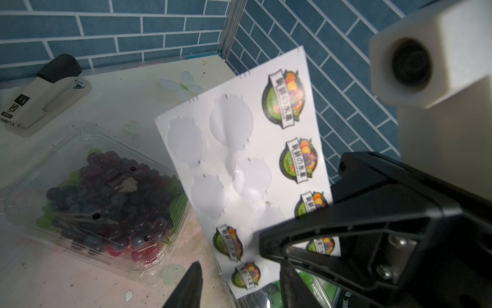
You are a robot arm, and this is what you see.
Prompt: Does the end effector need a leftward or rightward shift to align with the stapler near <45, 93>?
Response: left

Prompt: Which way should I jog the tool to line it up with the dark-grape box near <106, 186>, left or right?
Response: left

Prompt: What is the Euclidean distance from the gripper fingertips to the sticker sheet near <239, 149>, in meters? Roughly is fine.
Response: 0.06 m

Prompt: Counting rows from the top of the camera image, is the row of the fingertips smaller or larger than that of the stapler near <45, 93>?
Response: larger

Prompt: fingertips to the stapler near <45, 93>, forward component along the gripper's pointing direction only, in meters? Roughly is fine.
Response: 0.25 m

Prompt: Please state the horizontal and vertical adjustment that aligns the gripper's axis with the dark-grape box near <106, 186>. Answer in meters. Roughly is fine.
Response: left: 0.18 m and down: 0.04 m

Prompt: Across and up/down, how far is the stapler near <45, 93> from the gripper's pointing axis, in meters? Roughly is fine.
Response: left: 0.33 m and up: 0.06 m

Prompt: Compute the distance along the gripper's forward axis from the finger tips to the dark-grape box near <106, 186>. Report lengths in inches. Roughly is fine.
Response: 5 in

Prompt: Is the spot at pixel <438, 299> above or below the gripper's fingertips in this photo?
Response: below

